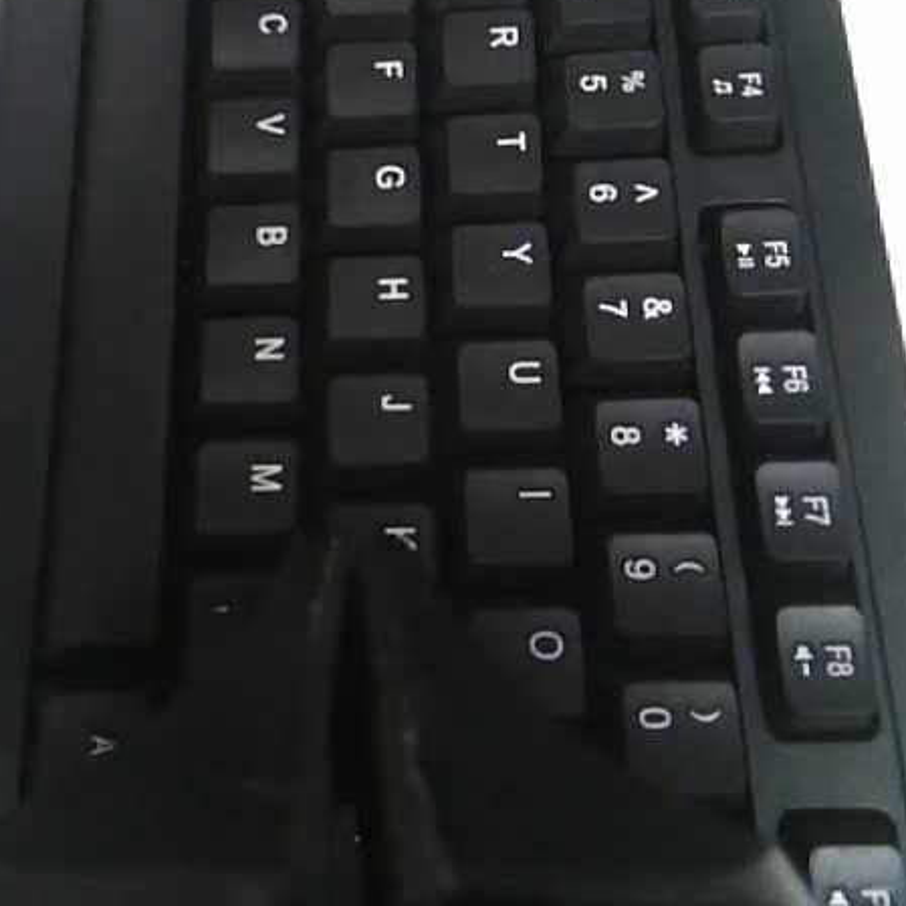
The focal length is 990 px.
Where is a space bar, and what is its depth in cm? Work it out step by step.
Position in the image: (118, 362)
Edge pixels: (66, 302), (171, 309)
Apparent span = sqrt((171 - 66)^2 + (309 - 302)^2) = 105 px
True span: about 1.7 cm
Distance from the camera = focal length * true span / apparent span = 990 * 1.7 / 105 = 16.0 cm
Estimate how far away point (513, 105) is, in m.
0.160
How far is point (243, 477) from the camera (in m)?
0.142
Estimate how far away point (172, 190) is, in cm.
15.7
